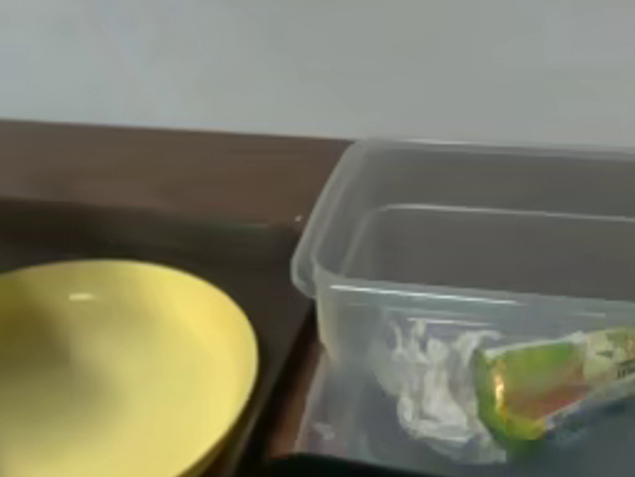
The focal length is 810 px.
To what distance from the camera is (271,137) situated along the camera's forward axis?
0.633 metres

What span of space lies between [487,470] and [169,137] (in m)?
0.431

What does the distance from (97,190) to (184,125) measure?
113 mm

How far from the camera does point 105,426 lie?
0.349 meters

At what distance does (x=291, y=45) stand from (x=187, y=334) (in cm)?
27.6

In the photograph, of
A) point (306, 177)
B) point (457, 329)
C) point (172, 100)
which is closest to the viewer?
point (457, 329)

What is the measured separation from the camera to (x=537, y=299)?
30.8 centimetres

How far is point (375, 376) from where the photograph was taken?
12.13 inches

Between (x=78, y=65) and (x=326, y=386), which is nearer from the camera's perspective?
(x=326, y=386)

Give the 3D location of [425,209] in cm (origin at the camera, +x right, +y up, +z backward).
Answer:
(4.9, 1.3, -36.3)

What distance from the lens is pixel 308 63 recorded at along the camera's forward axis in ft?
1.967

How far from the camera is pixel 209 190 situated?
558mm

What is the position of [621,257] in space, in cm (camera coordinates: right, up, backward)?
(14.0, -0.9, -35.9)

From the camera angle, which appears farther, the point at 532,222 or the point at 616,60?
the point at 616,60

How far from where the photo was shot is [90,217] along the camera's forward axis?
514mm

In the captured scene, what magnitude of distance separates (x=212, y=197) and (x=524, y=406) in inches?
12.15

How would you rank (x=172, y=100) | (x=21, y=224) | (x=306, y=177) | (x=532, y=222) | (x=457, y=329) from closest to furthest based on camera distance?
(x=457, y=329) → (x=532, y=222) → (x=21, y=224) → (x=306, y=177) → (x=172, y=100)

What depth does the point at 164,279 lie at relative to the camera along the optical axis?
423 mm

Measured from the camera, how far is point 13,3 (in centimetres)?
63.5

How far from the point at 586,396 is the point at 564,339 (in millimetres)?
26

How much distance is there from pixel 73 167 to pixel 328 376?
31.6cm

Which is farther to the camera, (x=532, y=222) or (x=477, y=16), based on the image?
(x=477, y=16)

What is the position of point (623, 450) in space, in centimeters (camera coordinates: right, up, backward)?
(12.3, -8.5, -31.2)
